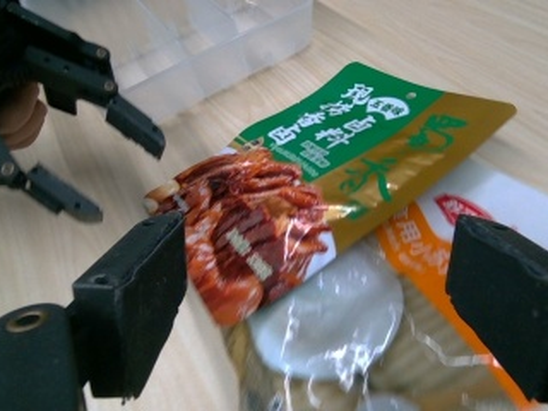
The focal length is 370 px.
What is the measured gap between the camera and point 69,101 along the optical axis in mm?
244

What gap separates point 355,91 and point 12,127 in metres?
0.26

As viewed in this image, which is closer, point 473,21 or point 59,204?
point 59,204

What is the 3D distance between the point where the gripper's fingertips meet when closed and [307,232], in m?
0.11

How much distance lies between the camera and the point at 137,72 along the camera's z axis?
0.40 meters

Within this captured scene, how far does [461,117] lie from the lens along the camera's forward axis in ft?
0.82

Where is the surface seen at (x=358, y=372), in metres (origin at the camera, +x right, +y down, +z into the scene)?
(0.038, 0.075, 0.166)

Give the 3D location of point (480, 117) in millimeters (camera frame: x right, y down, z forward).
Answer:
(136, -58, 241)

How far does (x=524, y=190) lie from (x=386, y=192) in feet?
0.27

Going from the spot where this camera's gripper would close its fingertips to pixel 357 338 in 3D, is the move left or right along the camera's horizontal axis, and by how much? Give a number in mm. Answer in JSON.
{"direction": "right", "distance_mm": 29}

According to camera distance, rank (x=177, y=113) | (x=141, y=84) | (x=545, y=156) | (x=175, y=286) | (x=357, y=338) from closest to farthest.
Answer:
1. (x=175, y=286)
2. (x=357, y=338)
3. (x=545, y=156)
4. (x=141, y=84)
5. (x=177, y=113)

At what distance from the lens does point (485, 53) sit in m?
0.34

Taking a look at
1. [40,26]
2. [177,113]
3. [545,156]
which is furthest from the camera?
[177,113]

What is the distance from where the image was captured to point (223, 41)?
1.039 feet

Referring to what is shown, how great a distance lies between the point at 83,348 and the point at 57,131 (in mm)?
362

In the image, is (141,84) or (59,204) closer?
(59,204)

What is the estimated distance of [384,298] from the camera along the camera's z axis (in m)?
0.19

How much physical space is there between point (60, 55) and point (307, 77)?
21.0 cm

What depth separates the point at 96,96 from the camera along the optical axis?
0.723ft

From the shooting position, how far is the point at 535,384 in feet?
0.22

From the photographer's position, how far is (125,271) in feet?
0.22

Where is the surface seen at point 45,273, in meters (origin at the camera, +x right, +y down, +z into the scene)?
(-0.166, 0.049, 0.272)

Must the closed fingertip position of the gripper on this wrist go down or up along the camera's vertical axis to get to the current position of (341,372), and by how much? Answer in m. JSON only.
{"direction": "down", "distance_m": 0.068}

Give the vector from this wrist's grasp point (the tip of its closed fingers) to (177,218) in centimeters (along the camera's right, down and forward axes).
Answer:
(-3.5, -0.3, -2.0)

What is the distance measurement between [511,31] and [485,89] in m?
0.09

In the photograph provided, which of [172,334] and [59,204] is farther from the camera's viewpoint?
[172,334]

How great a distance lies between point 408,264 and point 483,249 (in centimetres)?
13.0
